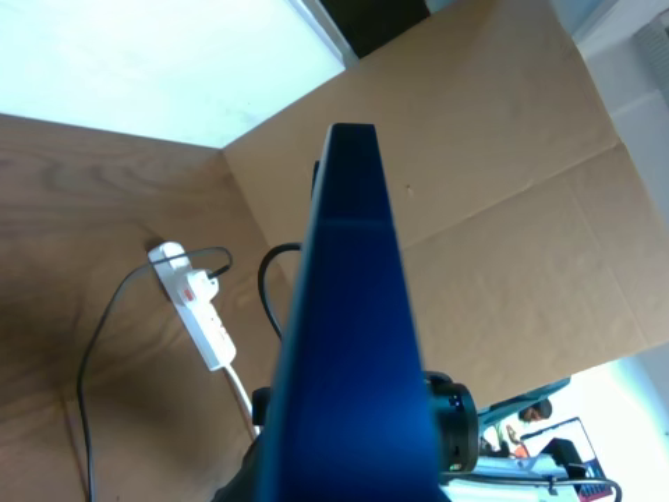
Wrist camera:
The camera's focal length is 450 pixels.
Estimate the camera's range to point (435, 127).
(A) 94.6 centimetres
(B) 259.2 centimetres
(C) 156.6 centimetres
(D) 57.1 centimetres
(A) 94.6 centimetres

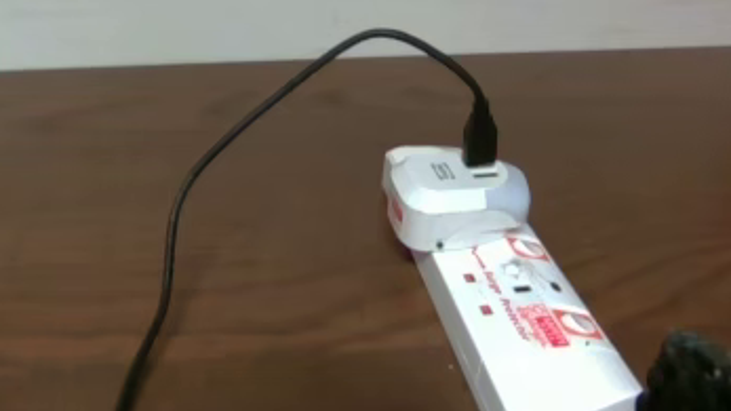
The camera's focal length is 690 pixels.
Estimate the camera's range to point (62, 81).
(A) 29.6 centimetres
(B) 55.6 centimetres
(B) 55.6 centimetres

